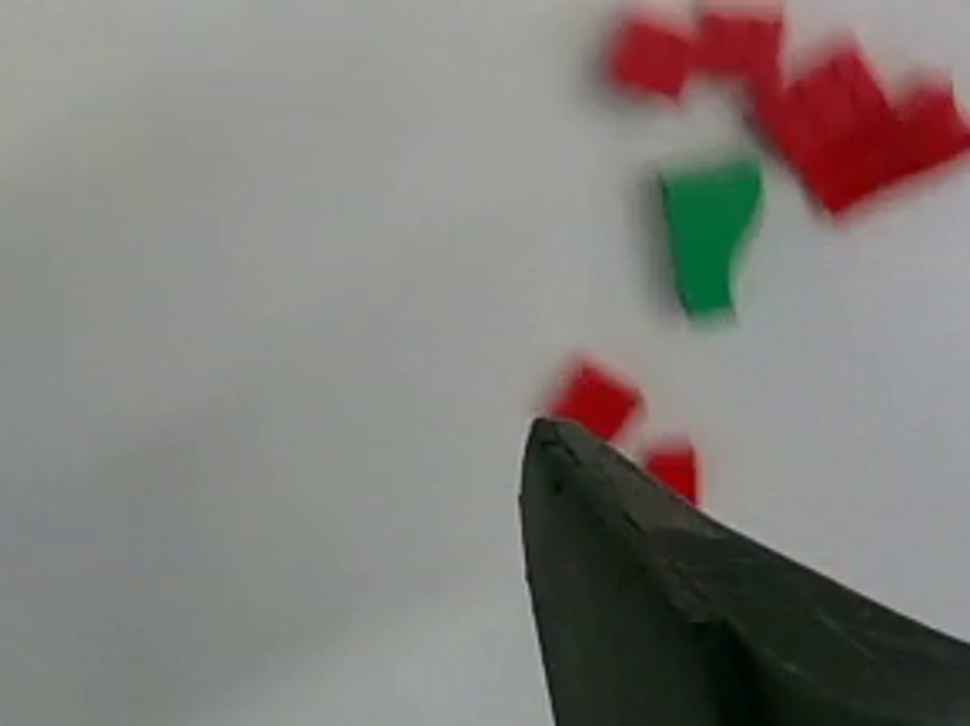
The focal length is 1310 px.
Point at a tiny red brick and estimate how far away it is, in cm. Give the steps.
Position in the image: (647, 55)
Endpoints: (612, 37), (690, 76)
Span in pixels = √((690 − 612)² + (76 − 37)²) = 87 px
Real span ≈ 1.8 cm
Depth = focal length × real span / span in pixels = 1310 × 1.8 / 87 = 27.1 cm
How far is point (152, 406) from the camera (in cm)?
30.4
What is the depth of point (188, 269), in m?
0.294
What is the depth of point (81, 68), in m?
0.285
